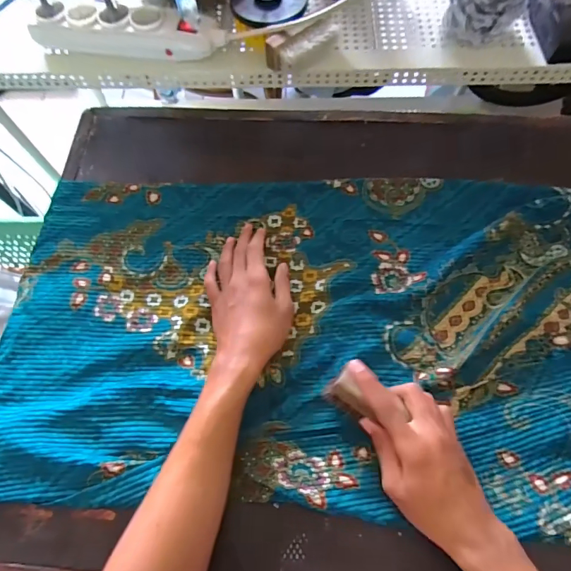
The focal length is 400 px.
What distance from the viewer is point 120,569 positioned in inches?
13.35

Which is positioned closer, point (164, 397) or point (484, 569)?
point (484, 569)

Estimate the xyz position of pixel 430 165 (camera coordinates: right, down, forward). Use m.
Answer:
(0.203, -0.169, 0.563)

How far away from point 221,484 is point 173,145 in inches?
17.65

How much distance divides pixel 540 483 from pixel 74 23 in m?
0.743

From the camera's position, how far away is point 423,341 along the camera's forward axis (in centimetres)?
46.2

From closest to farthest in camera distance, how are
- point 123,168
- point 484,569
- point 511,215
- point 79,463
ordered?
1. point 484,569
2. point 79,463
3. point 511,215
4. point 123,168

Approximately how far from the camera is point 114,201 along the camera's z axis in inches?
21.41

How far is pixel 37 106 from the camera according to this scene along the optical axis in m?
1.353

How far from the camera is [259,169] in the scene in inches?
23.48

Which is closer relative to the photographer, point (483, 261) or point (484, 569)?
point (484, 569)

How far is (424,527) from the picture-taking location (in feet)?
1.198

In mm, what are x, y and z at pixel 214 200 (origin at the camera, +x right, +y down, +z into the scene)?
(-98, -117, 544)

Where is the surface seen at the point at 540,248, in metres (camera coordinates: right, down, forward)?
(0.318, -0.047, 0.503)

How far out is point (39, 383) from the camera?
45.4 centimetres

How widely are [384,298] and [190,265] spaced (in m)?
0.243

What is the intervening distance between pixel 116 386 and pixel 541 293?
1.628ft

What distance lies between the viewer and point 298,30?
49.3cm

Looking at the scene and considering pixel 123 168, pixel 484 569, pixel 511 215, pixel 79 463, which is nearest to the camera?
pixel 484 569

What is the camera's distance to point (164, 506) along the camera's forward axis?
35.2 centimetres

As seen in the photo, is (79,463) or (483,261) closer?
(79,463)

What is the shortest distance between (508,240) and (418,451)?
28.9 centimetres

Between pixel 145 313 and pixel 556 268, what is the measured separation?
1.602 ft
